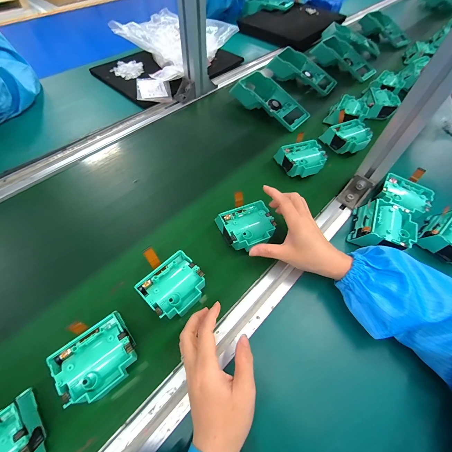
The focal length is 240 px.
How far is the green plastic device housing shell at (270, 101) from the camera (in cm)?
56.7
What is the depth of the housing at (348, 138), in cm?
50.0
